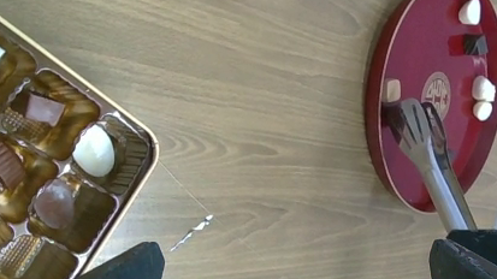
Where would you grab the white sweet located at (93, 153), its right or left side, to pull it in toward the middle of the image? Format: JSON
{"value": "right"}

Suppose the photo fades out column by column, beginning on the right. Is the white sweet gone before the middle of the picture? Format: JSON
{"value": "no"}

